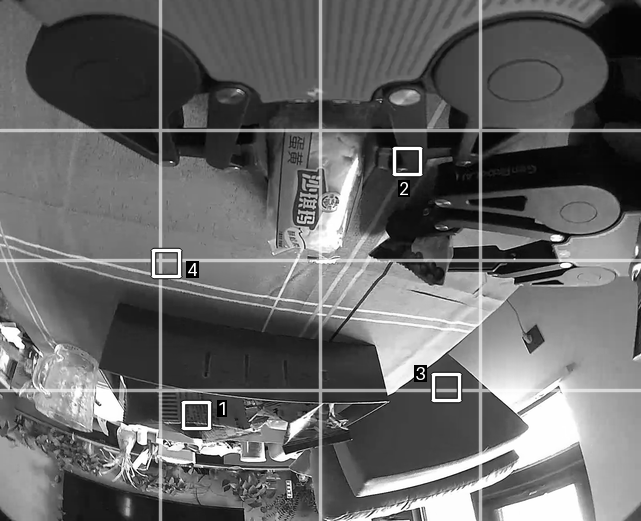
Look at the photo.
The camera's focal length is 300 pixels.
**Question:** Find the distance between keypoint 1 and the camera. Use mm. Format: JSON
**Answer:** {"result_mm": 214}

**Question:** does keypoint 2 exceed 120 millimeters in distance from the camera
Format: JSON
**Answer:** {"result": false}

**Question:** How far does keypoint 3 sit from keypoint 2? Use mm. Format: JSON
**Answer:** {"result_mm": 876}

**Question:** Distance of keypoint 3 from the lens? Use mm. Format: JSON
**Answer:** {"result_mm": 765}

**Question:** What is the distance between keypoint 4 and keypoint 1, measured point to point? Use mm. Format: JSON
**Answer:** {"result_mm": 132}

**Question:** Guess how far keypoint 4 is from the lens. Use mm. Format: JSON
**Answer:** {"result_mm": 202}

